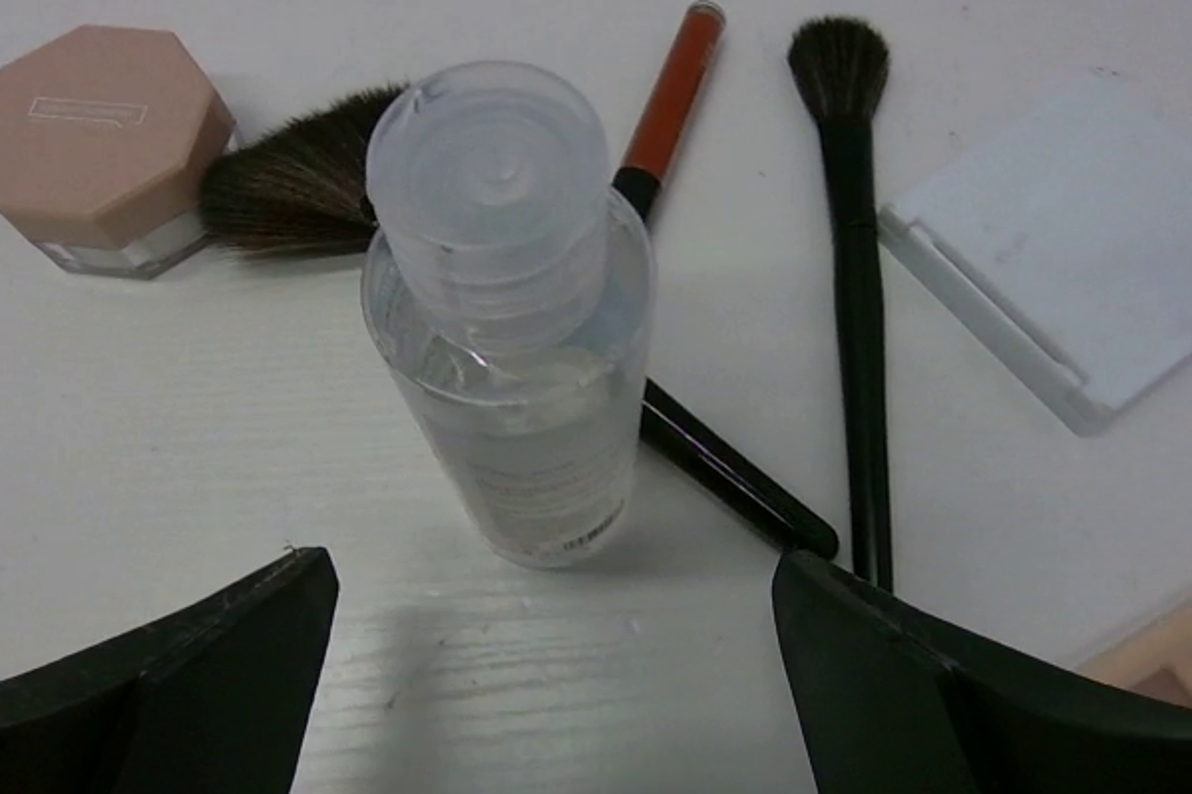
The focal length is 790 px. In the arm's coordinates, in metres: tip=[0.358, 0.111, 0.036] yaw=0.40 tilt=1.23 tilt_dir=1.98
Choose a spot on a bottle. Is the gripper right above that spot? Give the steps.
Bottle: at (516, 363)
Spot straight below the gripper: (557, 601)
Gap right in the picture ~ 0.000 m
Gap up in the picture ~ 0.012 m
Picture right, in the arm's axes = (cos(yaw), sin(yaw)) = (cos(0.40), sin(0.40)) = (0.921, 0.389)
Picture up, in the arm's axes = (-sin(yaw), cos(yaw)) = (-0.389, 0.921)
Move = gap right * picture right + gap up * picture up = 0.000 * (0.921, 0.389) + 0.012 * (-0.389, 0.921) = (-0.005, 0.011) m
New position = tip + move = (0.358, 0.111) + (-0.005, 0.011) = (0.353, 0.122) m
Distance to move = sqrt((-0.005)**2 + 0.011**2) = 0.012 m
Lined up (within 0.02 m)? 0.012 < 0.02, so yes
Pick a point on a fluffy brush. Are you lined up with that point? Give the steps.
Fluffy brush: at (297, 174)
Spot straight below the gripper: (557, 601)
Gap right in the picture ~ -0.067 m
Gap up in the picture ~ 0.111 m
Picture right, in the arm's axes = (cos(yaw), sin(yaw)) = (cos(0.40), sin(0.40)) = (0.921, 0.389)
Picture up, in the arm's axes = (-sin(yaw), cos(yaw)) = (-0.389, 0.921)
Move = gap right * picture right + gap up * picture up = -0.067 * (0.921, 0.389) + 0.111 * (-0.389, 0.921) = (-0.105, 0.076) m
New position = tip + move = (0.358, 0.111) + (-0.105, 0.076) = (0.253, 0.187) m
Distance to move = sqrt((-0.105)**2 + 0.076**2) = 0.130 m
Lined up (within 0.02 m)? 0.130 >= 0.02, so no
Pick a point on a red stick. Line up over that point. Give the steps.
Red stick: at (665, 104)
Spot straight below the gripper: (557, 601)
Gap right in the picture ~ 0.032 m
Gap up in the picture ~ 0.136 m
Picture right, in the arm's axes = (cos(yaw), sin(yaw)) = (cos(0.40), sin(0.40)) = (0.921, 0.389)
Picture up, in the arm's axes = (-sin(yaw), cos(yaw)) = (-0.389, 0.921)
Move = gap right * picture right + gap up * picture up = 0.032 * (0.921, 0.389) + 0.136 * (-0.389, 0.921) = (-0.023, 0.138) m
New position = tip + move = (0.358, 0.111) + (-0.023, 0.138) = (0.335, 0.249) m
Distance to move = sqrt((-0.023)**2 + 0.138**2) = 0.140 m
Already lined up (within 0.02 m)? 0.140 >= 0.02, so no
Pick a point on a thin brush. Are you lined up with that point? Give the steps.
Thin brush: at (850, 283)
Spot straight below the gripper: (557, 601)
Gap right in the picture ~ 0.075 m
Gap up in the picture ~ 0.078 m
Picture right, in the arm's axes = (cos(yaw), sin(yaw)) = (cos(0.40), sin(0.40)) = (0.921, 0.389)
Picture up, in the arm's axes = (-sin(yaw), cos(yaw)) = (-0.389, 0.921)
Move = gap right * picture right + gap up * picture up = 0.075 * (0.921, 0.389) + 0.078 * (-0.389, 0.921) = (0.039, 0.101) m
New position = tip + move = (0.358, 0.111) + (0.039, 0.101) = (0.397, 0.212) m
Distance to move = sqrt(0.039**2 + 0.101**2) = 0.108 m
Lined up (within 0.02 m)? 0.108 >= 0.02, so no
